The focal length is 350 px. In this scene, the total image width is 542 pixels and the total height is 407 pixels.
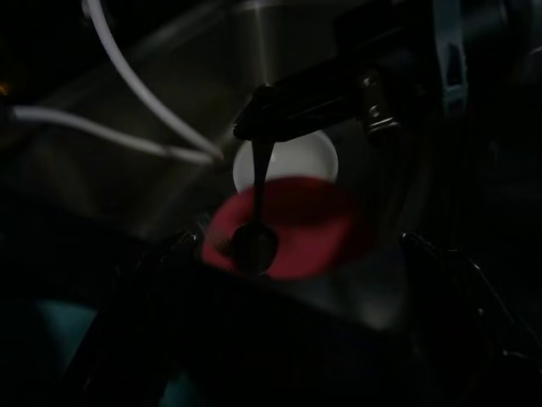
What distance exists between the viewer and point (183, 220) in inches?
16.89

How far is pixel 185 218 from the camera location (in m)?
0.430

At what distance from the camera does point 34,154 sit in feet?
0.997

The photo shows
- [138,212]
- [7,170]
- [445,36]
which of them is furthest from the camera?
[138,212]

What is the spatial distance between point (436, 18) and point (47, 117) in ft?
1.037

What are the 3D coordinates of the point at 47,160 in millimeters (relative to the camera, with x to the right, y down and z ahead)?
(-206, -34, 311)

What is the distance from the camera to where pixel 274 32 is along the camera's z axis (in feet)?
1.798

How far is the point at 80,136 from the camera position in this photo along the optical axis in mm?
332

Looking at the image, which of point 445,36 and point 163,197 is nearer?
point 445,36

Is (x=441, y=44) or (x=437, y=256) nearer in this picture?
(x=437, y=256)

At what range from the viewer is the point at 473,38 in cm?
13.6

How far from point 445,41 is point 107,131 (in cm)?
31.3

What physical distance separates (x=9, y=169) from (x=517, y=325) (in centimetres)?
35.5

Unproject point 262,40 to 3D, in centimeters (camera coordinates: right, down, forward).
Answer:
(-1.7, -24.9, 53.9)

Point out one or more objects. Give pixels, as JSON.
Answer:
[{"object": "spoon", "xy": [255, 242]}]

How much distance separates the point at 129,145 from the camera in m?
0.358

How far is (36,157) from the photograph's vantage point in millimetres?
306

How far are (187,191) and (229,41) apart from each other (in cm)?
23.4
